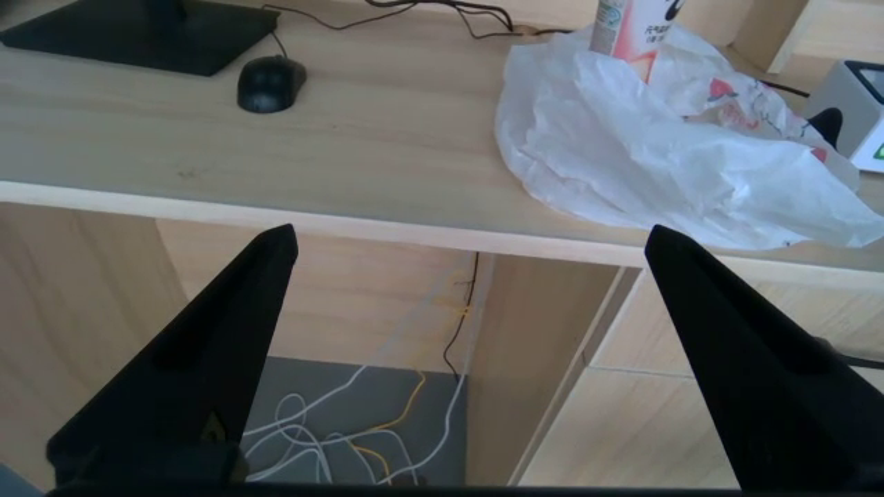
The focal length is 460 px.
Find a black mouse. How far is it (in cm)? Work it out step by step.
Location: (274, 75)
Endpoints: (238, 84), (303, 84)
Size in pixels = 303 - 238 = 65 px
Physical size ~ 5.7 cm
Depth = focal length * physical size / size in pixels = 460 * 5.7 / 65 = 40.3 cm
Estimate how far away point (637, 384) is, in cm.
43.6
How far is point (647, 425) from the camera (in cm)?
49.2
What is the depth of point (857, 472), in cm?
6.5
